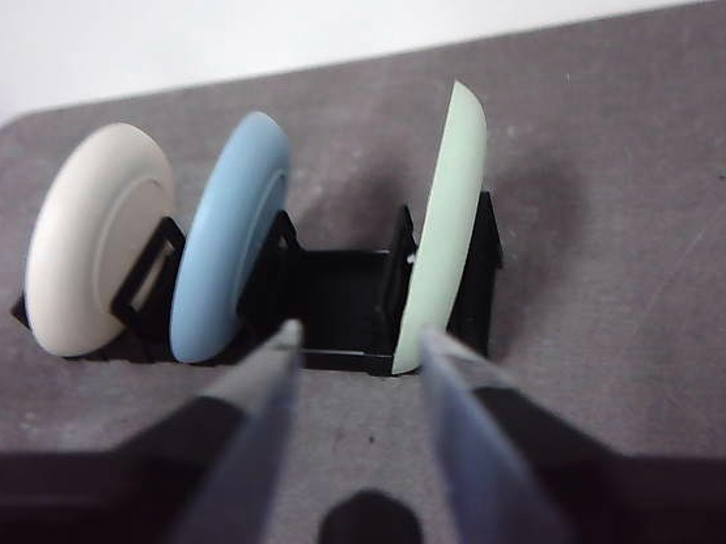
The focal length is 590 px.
Laterally, the light blue plate at pixel (243, 196) lies away from the gripper tips by 76 mm left.
